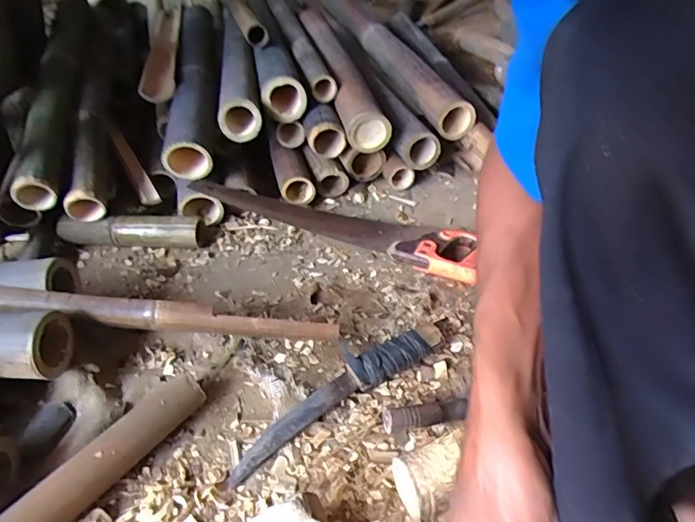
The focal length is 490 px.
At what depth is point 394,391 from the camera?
1.945ft

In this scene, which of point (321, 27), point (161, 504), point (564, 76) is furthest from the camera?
point (321, 27)

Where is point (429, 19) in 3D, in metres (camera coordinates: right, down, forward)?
(0.268, -0.785, 1.600)

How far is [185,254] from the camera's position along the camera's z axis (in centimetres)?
79.9

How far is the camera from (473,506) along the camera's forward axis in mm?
279

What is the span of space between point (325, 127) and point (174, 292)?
367 mm

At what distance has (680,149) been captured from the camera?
17.6cm

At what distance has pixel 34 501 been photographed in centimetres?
44.0

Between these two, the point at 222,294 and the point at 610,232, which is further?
the point at 222,294

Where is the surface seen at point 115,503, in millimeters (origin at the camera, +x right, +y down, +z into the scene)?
(-231, 241, 490)

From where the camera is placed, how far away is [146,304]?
596 mm

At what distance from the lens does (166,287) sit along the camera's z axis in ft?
2.46

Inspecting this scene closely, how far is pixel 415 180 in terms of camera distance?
91.6 cm

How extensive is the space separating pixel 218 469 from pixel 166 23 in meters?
1.30

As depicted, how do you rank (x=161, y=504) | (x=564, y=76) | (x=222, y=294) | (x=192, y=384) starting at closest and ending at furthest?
(x=564, y=76) → (x=161, y=504) → (x=192, y=384) → (x=222, y=294)

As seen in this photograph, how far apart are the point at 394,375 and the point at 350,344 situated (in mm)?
74

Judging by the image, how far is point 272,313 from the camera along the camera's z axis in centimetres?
68.8

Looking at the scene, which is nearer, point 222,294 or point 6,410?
point 6,410

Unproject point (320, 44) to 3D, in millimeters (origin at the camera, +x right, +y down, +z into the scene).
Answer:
(-56, -453, 1030)

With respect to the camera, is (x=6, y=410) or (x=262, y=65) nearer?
(x=6, y=410)

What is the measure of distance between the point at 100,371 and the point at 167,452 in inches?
5.44

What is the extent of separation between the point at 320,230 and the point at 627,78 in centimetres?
60.6

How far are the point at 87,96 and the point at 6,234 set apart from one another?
12.91 inches
